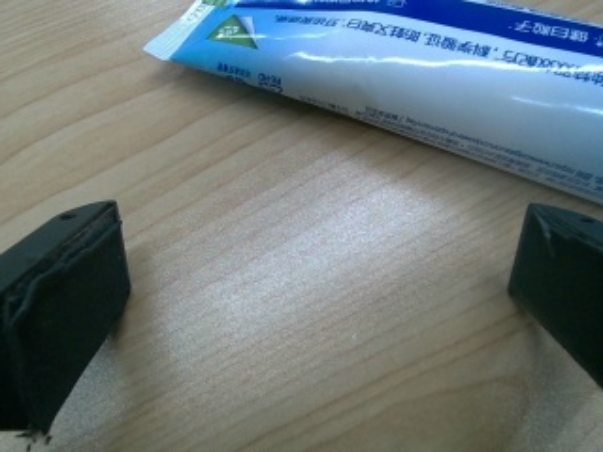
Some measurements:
Please report the distance between the lens and the toothpaste tube near (460, 76). -> ~9.3 centimetres.
Give me the depth of point (553, 341). -> ~9.7 centimetres.
the depth at point (490, 162)? -> ~10.5 centimetres.
I need to know which is nearer the camera, point (106, 313) or point (364, 283). -> Point (106, 313).
